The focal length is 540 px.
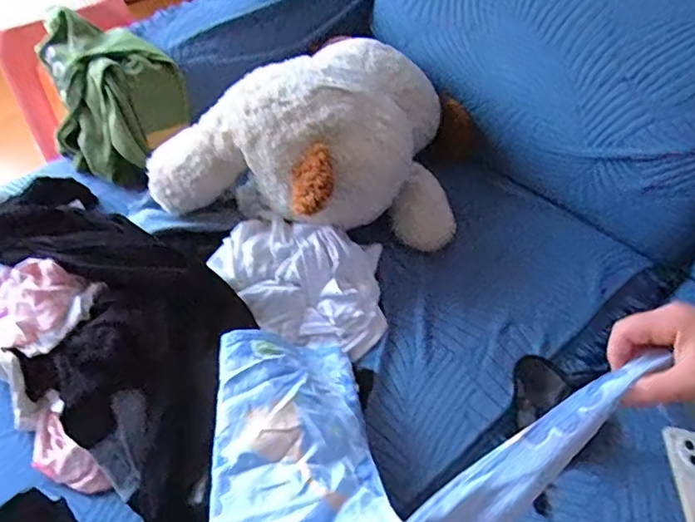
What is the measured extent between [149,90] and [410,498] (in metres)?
0.823

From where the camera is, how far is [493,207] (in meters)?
1.046

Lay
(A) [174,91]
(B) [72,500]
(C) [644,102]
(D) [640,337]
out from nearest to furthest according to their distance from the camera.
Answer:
1. (D) [640,337]
2. (B) [72,500]
3. (C) [644,102]
4. (A) [174,91]

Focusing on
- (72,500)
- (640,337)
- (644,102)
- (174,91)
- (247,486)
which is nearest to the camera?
(640,337)

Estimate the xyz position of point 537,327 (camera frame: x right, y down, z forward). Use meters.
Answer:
(0.299, 0.104, 0.851)

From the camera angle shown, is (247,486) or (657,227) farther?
(657,227)

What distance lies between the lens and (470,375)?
79.2 centimetres

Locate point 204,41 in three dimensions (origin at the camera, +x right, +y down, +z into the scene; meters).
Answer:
(-0.285, -0.435, 1.074)

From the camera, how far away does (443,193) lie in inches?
40.15

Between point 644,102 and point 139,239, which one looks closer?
point 139,239

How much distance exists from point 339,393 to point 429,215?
402 mm

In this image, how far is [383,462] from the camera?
711 mm

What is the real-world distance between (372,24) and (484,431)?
0.916m

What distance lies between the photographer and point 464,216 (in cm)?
101.8

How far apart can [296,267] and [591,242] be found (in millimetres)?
545

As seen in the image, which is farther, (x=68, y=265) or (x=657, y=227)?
(x=657, y=227)

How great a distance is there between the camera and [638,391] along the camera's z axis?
0.417 metres

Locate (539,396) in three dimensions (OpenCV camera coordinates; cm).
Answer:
(27.3, 19.2, 76.7)

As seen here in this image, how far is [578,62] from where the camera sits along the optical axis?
3.041ft

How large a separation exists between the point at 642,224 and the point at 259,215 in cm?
66.1

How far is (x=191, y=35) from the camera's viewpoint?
1.093m

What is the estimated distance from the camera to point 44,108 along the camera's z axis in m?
1.166

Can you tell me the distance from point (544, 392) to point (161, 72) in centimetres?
85.8
